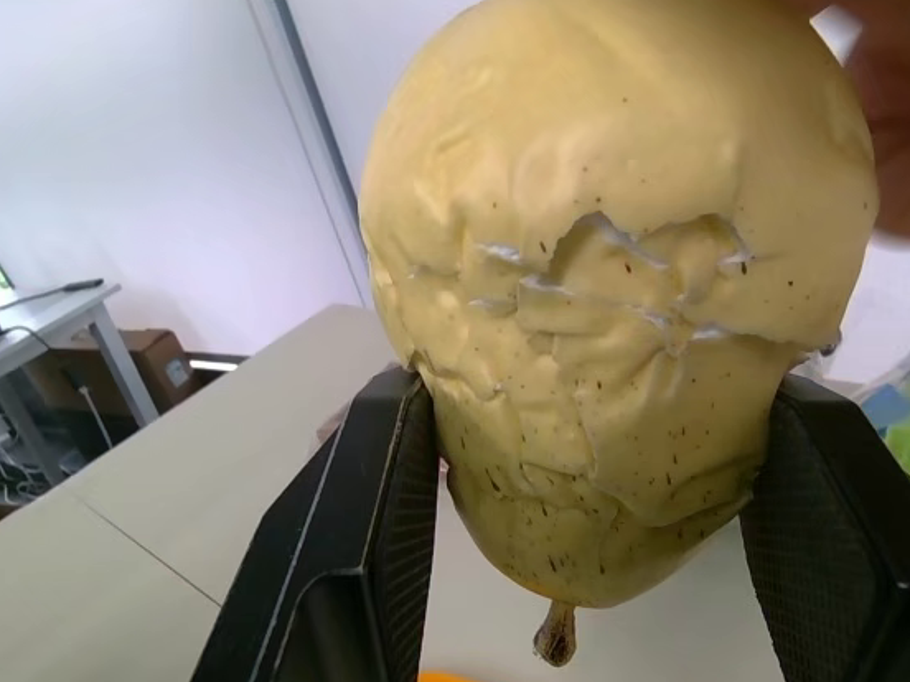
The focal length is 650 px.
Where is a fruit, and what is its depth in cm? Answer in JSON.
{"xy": [615, 277], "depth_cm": 6.5}
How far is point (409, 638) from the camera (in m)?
0.069
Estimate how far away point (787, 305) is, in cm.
6.7
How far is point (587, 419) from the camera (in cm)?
6.9
